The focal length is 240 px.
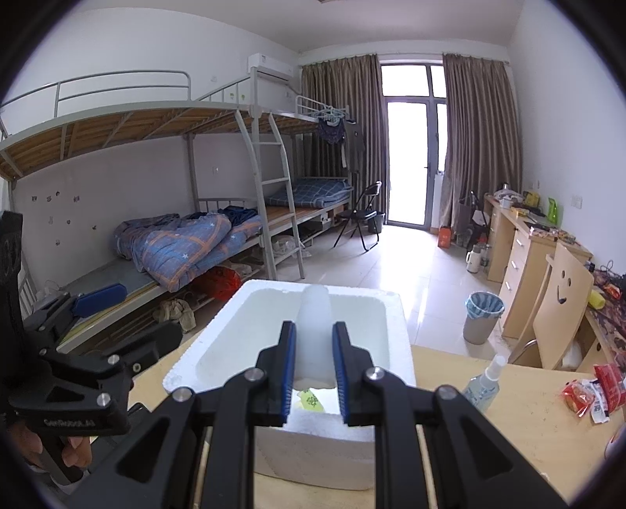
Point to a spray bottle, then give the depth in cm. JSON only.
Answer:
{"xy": [485, 384], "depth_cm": 18.6}

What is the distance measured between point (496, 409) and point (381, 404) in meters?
0.338

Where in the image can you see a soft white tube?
(314, 309)

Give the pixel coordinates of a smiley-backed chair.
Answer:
(563,309)

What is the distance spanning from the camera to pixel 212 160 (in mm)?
2355

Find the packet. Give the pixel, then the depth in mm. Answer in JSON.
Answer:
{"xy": [311, 399], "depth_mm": 248}

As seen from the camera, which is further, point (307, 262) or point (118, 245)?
point (307, 262)

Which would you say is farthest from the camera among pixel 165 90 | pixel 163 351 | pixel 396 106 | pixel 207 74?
pixel 396 106

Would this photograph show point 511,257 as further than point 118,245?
No

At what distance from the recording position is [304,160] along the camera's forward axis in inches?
146.23

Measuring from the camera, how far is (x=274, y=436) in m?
0.119

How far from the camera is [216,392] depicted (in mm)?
70

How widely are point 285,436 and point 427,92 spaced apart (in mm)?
3884

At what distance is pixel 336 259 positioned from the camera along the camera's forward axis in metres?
2.530

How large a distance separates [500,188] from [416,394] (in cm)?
344.2

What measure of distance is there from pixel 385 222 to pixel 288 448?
3703 mm

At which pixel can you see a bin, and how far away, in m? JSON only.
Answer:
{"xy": [483, 317], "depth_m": 1.132}

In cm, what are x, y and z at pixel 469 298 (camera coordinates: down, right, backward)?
(19.6, 95.7, -124.2)

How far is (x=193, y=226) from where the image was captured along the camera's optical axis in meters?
1.364

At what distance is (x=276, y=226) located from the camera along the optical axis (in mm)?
2034

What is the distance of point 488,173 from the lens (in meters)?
2.398

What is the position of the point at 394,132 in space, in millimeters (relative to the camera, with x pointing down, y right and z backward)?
(-1979, 1193, -2993)
